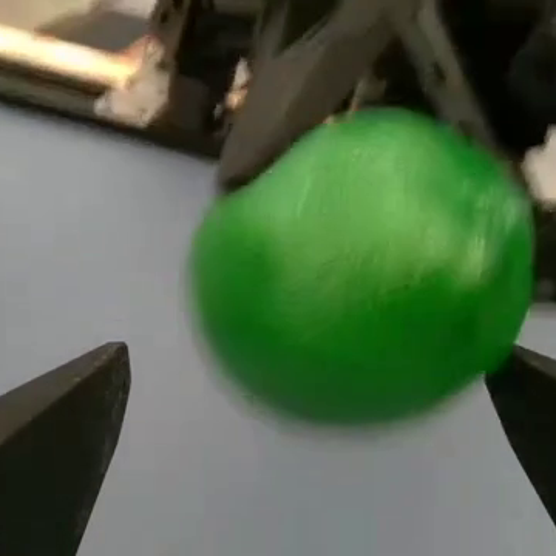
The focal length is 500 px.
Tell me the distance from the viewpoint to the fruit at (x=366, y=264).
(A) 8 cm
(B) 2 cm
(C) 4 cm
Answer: (A)
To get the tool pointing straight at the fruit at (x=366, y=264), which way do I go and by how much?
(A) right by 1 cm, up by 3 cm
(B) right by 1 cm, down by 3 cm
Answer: (A)
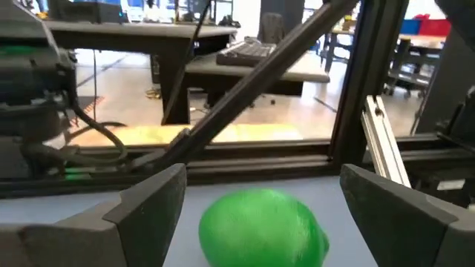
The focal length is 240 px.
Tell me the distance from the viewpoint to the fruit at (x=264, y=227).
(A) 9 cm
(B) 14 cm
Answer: (B)
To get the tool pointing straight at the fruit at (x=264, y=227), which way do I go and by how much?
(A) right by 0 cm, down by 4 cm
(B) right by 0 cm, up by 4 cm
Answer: (A)
